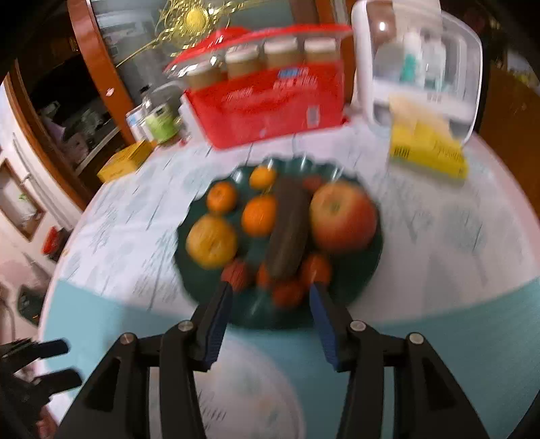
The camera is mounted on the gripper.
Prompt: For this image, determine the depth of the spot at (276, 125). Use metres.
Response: 0.348 metres

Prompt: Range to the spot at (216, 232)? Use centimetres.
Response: 20.0 centimetres

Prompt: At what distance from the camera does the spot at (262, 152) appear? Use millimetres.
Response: 358 millimetres

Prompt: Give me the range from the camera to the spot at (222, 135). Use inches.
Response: 14.1 inches

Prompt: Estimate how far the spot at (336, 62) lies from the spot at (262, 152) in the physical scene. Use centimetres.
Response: 21.9 centimetres

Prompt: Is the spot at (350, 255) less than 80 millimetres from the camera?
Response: no

